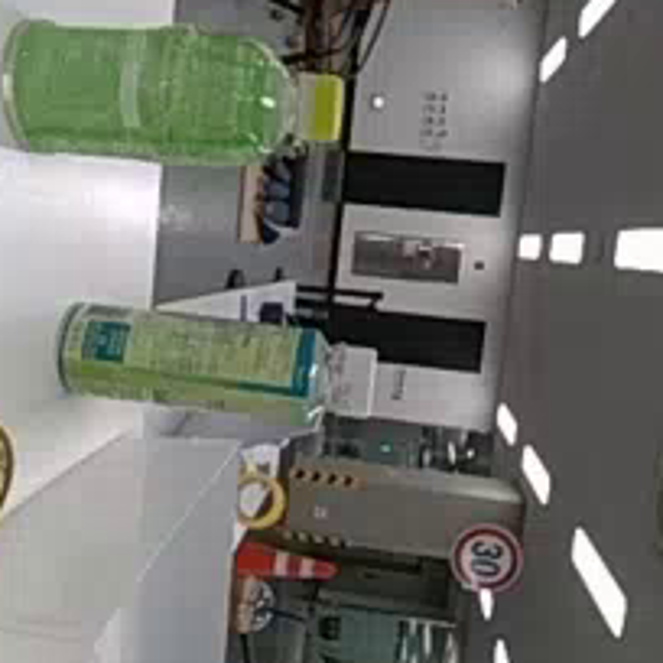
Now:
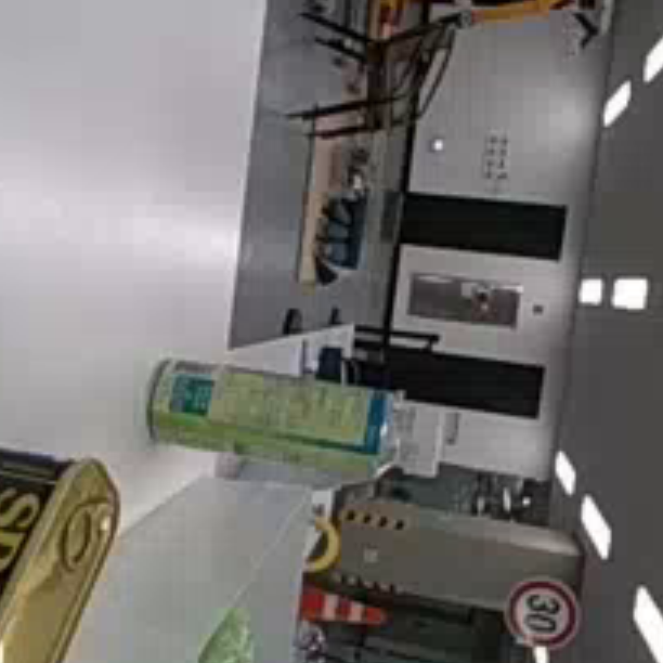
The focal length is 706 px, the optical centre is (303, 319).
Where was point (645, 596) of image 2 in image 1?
[582, 537]
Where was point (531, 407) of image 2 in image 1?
[473, 362]
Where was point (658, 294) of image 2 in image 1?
[593, 247]
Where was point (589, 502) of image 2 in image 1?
[530, 451]
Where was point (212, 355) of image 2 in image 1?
[129, 299]
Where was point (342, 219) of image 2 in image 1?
[283, 177]
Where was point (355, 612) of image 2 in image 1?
[306, 567]
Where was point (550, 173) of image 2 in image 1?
[489, 130]
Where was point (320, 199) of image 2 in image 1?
[258, 158]
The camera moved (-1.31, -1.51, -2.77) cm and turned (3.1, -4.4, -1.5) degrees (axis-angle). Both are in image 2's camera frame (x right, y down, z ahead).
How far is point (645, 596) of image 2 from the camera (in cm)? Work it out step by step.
In image 1: (582, 537)
Lens distortion: small
With the camera's turn undone = (582, 537) rotated by (-3.1, 4.4, 1.5) degrees = (646, 596)
Disparity in x = 646 - 645 = 1 px, too small to triangulate
Depth: about 535.1 cm
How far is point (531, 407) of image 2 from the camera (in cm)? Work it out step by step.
In image 1: (473, 362)
Lens distortion: small
With the camera's turn undone = (473, 362) rotated by (-3.1, 4.4, 1.5) degrees = (531, 407)
Disparity in x = 531 - 531 = 0 px, too small to triangulate
Depth: about 1017.3 cm
